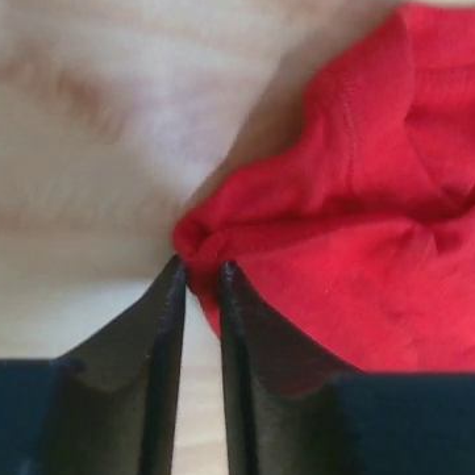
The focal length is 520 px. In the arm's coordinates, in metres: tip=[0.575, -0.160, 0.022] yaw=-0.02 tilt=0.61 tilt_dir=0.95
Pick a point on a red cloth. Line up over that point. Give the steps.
Red cloth: at (430, 230)
Where the gripper would land: (201, 271)
Error right in the picture ≈ 0.079 m
Error up in the picture ≈ 0.003 m
Picture right, in the arm's axes = (cos(yaw), sin(yaw)) = (cos(-0.02), sin(-0.02)) = (1.000, -0.020)
Picture up, in the arm's axes = (-sin(yaw), cos(yaw)) = (0.020, 1.000)
Move = error right · picture right + error up · picture up = 0.079 · (1.000, -0.020) + 0.003 · (0.020, 1.000) = (0.079, 0.001) m
Target = tip + move = (0.575, -0.160) + (0.079, 0.001) = (0.654, -0.159) m
Length of the move = √(0.079² + 0.001²) = 0.079 m
Lined up before moving (within 0.02 m)? 0.079 ≥ 0.02, so no
